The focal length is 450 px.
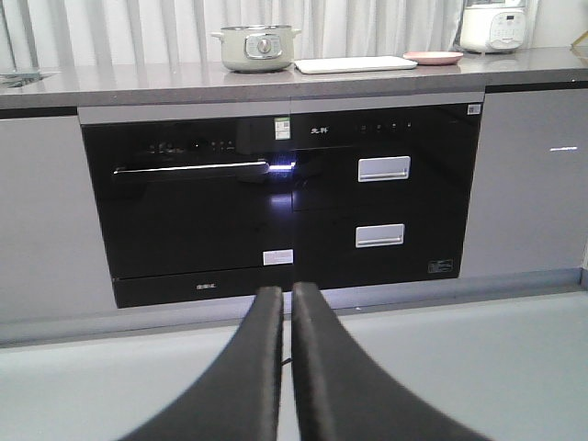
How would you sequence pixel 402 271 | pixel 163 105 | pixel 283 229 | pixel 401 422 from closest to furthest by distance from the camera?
pixel 401 422, pixel 163 105, pixel 283 229, pixel 402 271

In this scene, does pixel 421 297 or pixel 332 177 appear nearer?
pixel 332 177

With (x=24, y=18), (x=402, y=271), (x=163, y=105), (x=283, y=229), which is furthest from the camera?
(x=24, y=18)

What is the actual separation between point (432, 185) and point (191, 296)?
0.866 metres

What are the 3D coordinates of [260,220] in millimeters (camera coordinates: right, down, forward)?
(-72, 60, 1430)

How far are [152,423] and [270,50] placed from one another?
4.751ft

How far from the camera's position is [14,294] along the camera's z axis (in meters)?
1.422

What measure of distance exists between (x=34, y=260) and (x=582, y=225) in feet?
5.933

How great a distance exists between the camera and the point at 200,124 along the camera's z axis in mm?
1292

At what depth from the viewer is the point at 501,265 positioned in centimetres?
161.9

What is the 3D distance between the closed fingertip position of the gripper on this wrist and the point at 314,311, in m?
0.024

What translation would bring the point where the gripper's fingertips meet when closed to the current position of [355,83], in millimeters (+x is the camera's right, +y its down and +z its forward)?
(204, -366, 1172)

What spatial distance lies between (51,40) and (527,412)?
6.561ft

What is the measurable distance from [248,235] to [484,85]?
84.0 cm

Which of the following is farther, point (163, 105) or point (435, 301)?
point (435, 301)

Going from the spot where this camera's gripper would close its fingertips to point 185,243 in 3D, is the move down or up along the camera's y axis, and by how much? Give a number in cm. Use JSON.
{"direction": "down", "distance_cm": 10.5}

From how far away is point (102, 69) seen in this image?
5.444 feet

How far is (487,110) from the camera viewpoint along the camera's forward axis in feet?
4.528

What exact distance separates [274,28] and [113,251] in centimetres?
85.7

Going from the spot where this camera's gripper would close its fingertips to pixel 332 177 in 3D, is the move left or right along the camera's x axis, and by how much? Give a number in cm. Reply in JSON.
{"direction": "right", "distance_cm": 15.2}

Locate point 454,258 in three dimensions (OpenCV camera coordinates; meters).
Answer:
(0.595, 0.200, 1.585)

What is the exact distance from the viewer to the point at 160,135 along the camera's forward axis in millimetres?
1289

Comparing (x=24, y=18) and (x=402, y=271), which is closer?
(x=402, y=271)

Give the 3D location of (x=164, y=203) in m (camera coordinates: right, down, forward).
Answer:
(-0.355, 0.007, 1.366)

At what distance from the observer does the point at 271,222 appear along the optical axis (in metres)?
1.441

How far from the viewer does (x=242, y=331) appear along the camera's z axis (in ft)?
0.303

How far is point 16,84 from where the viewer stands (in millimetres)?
1336
